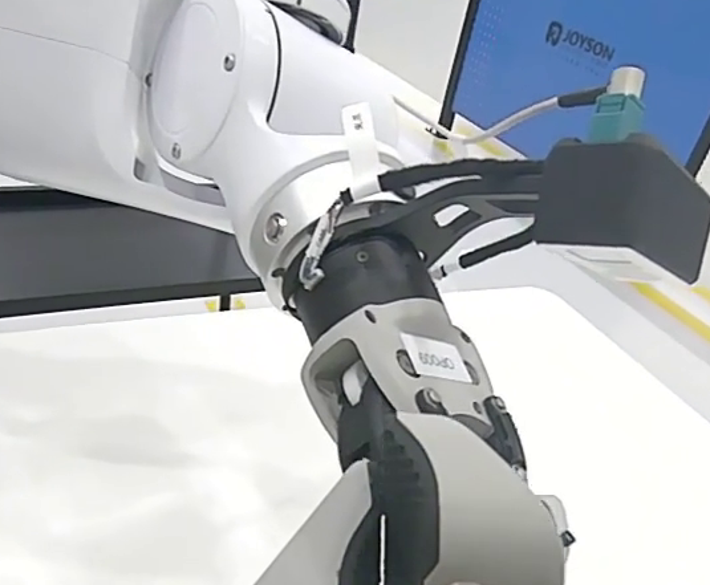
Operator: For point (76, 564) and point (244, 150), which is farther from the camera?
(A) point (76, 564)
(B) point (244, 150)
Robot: (A) point (76, 564)
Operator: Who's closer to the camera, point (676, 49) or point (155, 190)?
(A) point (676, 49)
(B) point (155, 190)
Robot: (B) point (155, 190)
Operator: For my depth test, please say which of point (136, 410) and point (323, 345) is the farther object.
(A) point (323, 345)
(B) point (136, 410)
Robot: (B) point (136, 410)
